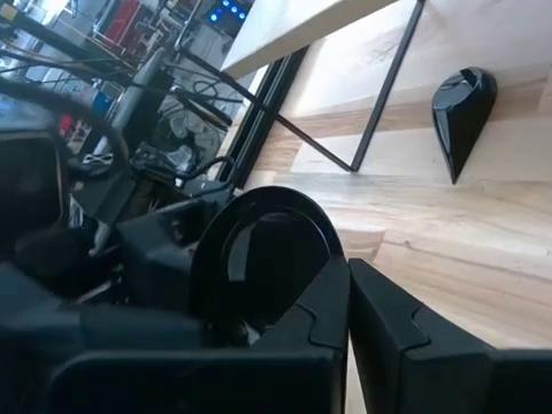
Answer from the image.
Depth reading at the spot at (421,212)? 26.0 cm.
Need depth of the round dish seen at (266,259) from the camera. 12.0 cm.
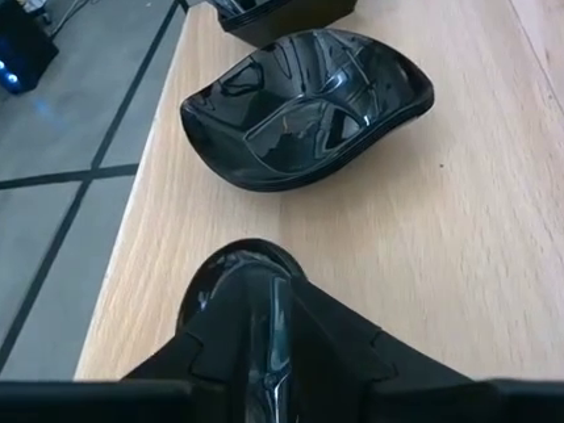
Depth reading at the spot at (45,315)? 164.9 cm.
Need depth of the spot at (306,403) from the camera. 8.6 cm.
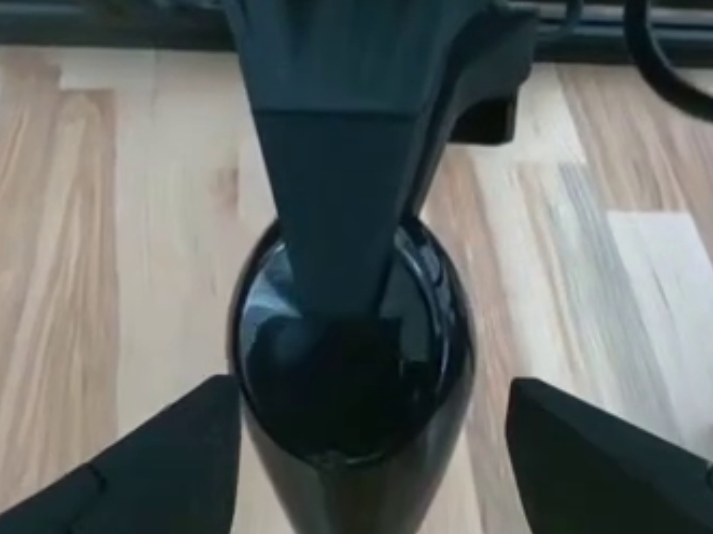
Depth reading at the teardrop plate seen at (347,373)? 10.4 cm.
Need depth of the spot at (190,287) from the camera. 29.0 cm.
